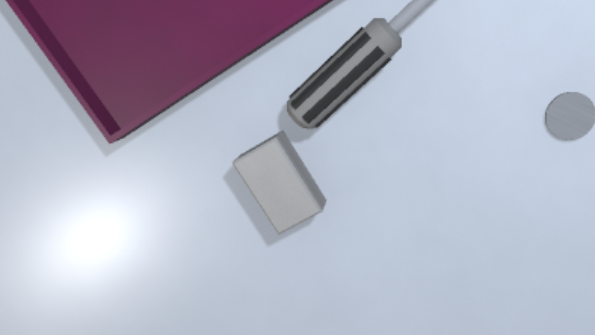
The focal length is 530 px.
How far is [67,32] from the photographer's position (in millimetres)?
278

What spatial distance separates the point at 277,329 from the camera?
1.009ft

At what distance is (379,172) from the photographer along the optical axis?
0.27m

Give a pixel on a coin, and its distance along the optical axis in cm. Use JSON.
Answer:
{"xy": [570, 115], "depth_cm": 24.4}

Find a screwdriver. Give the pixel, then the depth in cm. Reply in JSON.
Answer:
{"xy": [363, 55], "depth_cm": 23.8}

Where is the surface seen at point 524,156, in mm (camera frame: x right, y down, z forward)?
(115, -6, 255)

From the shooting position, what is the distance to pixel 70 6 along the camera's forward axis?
27.4 centimetres

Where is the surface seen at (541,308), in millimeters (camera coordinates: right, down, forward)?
(132, 77, 276)

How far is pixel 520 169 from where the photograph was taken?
0.26m

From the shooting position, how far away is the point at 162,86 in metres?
0.28

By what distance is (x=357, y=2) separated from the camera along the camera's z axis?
25.0 centimetres

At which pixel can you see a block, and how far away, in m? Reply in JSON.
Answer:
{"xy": [280, 183], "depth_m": 0.263}

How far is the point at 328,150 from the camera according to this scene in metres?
0.27
